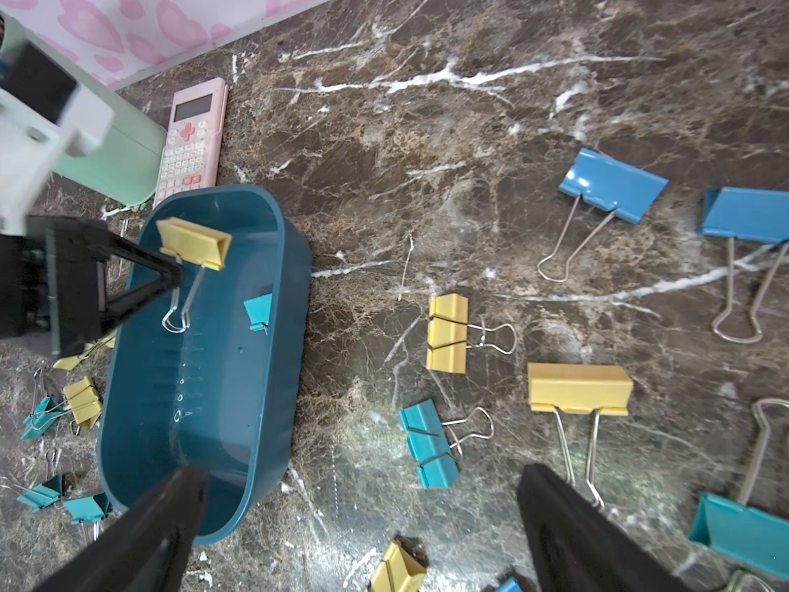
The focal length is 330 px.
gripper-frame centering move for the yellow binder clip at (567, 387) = Right: 12.5 centimetres / down: 4.5 centimetres.
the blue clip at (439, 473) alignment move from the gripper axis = Right: 5.4 centimetres / down: 10.4 centimetres.
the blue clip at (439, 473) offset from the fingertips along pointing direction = 8.3 centimetres.
